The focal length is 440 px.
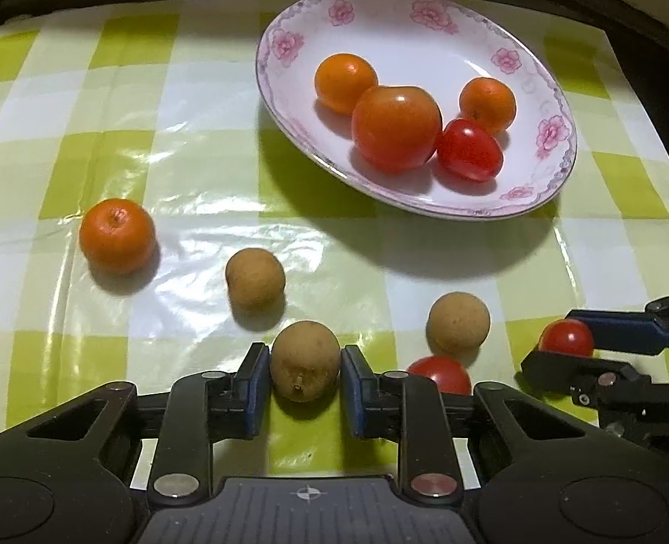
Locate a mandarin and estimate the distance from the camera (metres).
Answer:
(117, 236), 0.158 metres

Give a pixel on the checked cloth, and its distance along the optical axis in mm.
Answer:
[16, 140], 190 mm

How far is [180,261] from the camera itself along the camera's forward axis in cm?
18.1

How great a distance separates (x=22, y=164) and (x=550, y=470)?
0.829 ft

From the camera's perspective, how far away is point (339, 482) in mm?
62

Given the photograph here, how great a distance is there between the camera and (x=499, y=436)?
0.08 m

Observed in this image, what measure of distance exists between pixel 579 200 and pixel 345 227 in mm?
151

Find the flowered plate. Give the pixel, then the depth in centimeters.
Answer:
(551, 151), 21.5 centimeters

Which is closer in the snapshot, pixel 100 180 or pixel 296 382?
pixel 296 382

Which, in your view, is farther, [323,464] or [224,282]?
[224,282]

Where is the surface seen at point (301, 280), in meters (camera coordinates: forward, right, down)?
(0.187, -0.014, 0.004)

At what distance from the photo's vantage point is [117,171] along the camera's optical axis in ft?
0.64

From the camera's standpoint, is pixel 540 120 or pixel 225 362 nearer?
pixel 225 362

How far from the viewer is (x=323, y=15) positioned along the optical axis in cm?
23.5

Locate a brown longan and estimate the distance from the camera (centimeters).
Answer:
(305, 367), 14.3 centimeters

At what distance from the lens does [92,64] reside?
222mm

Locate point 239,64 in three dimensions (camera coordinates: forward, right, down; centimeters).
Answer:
(23.7, -5.6, -12.4)

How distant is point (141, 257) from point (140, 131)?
0.269 ft

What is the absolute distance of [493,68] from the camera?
0.25m

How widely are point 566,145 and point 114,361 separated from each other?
24.5cm

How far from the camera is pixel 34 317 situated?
155mm
